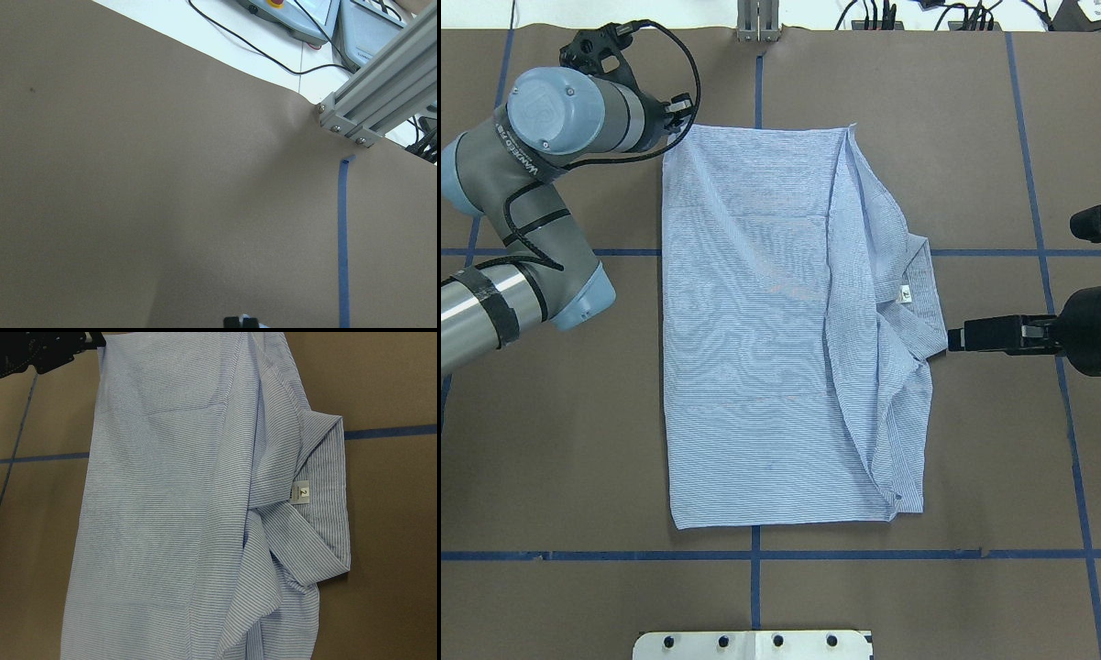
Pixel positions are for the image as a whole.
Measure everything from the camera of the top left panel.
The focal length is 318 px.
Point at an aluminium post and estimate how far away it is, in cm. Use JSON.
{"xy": [382, 89], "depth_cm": 28.0}
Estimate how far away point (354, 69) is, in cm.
60.3
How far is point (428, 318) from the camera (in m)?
0.278
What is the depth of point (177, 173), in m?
0.247
